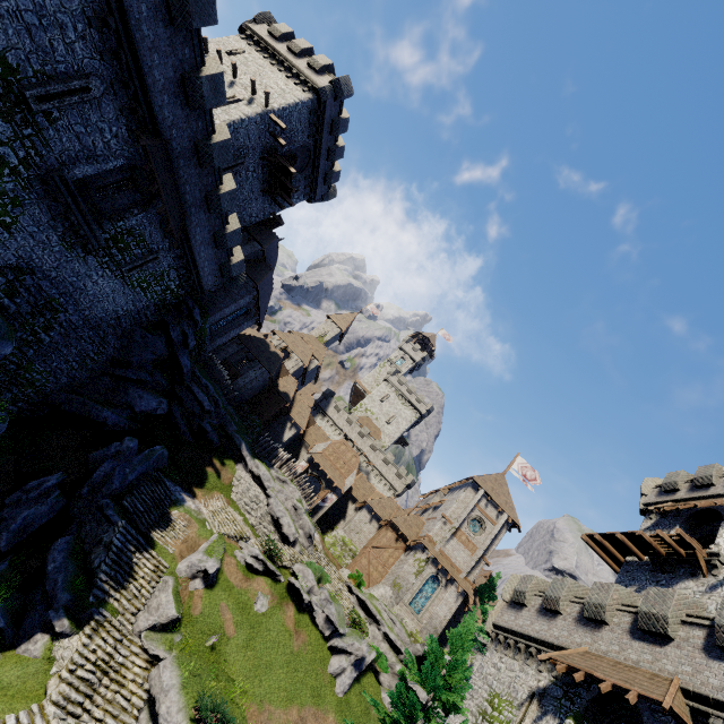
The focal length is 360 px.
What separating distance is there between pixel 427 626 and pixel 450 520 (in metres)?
9.49

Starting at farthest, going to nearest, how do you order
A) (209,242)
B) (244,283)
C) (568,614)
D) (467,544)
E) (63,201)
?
(467,544) > (244,283) > (209,242) > (568,614) > (63,201)

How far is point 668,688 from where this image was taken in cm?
1204

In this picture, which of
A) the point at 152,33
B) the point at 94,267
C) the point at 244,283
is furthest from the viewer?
the point at 244,283

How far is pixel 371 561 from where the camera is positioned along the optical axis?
122 feet

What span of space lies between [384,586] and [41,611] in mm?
26238

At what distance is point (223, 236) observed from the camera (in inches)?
933

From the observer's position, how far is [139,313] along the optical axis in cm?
2441

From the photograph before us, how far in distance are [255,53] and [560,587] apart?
1717 inches

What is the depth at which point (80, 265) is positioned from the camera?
19.1 m

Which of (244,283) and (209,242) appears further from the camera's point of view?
(244,283)

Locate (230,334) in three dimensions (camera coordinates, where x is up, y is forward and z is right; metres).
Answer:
(2.62, 34.19, -12.45)

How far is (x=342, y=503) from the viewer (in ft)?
147

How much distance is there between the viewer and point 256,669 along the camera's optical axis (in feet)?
66.6

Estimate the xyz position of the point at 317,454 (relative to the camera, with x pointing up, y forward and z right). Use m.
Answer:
(-11.08, 43.50, -5.37)

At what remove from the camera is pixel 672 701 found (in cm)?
1145

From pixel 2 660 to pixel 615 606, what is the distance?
2561 cm

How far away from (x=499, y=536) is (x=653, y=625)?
25606 millimetres

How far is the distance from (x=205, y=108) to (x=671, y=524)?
39.1m

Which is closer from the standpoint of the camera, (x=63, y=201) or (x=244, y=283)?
(x=63, y=201)

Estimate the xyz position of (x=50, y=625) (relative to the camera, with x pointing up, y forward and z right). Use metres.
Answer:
(-11.14, 15.33, -13.20)

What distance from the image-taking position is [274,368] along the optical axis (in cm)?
4147

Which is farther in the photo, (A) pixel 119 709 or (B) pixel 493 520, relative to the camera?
(B) pixel 493 520
